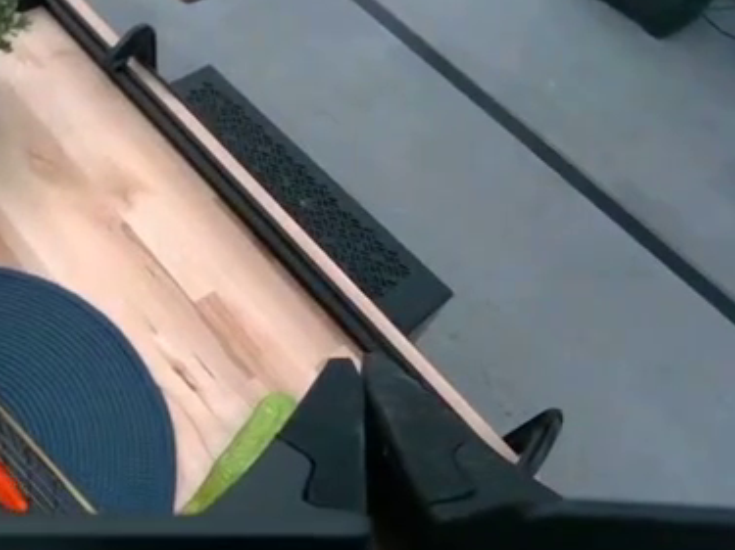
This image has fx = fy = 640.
> Is the camera closer to point (314,26) than to point (102,210)?
No.
> Farther one, point (63,275) or point (561,163)?
Point (561,163).
> In this image, which is closer: point (538,206) or point (661,486)?
Point (661,486).
> Estimate the real-world distance between point (102,210) and point (314,26).
Approximately 1.73 m.
> distance camera point (524,136)
Approximately 2.11 m.
> I'd like to know the distance between point (561,163) and point (524,136).
Approximately 0.14 m.
